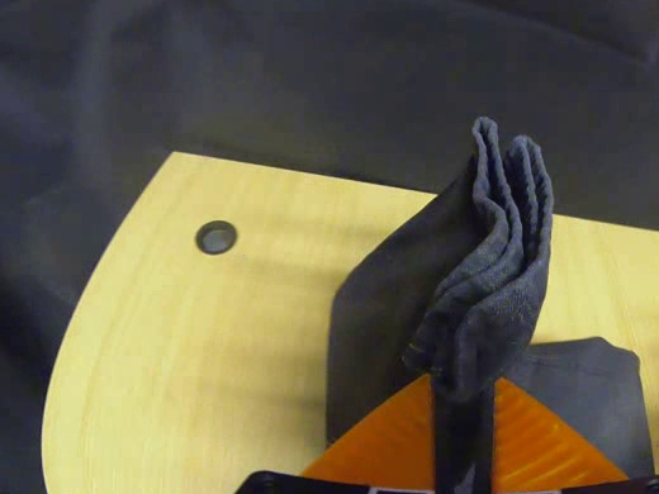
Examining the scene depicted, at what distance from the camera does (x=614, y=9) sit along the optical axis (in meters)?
0.22

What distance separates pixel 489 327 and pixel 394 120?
34.8 cm

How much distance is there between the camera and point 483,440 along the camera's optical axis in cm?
10.0

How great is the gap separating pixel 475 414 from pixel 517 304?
4.5 centimetres

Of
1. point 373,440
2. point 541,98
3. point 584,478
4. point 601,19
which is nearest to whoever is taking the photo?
point 584,478

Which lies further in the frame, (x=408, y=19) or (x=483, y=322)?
(x=408, y=19)

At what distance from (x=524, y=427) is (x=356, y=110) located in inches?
15.51

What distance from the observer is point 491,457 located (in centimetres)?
9.1

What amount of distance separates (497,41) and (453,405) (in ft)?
1.11

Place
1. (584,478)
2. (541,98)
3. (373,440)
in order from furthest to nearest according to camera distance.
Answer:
(541,98), (373,440), (584,478)

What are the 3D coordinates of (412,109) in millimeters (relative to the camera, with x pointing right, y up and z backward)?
(81, 164, -397)

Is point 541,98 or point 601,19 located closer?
point 601,19

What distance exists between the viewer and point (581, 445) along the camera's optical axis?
0.09 metres

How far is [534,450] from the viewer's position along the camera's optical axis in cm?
8.9

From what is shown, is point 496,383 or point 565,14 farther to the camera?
point 565,14

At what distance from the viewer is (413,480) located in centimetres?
8.5

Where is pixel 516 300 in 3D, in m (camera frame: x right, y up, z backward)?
(0.061, -0.022, -0.123)

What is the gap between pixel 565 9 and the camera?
0.24m

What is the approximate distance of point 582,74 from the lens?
0.29 meters

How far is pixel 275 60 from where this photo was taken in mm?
380

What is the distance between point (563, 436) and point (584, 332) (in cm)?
37.2

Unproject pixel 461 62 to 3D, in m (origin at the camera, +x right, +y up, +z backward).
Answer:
(0.114, 0.196, -0.327)

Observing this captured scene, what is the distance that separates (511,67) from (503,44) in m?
0.03
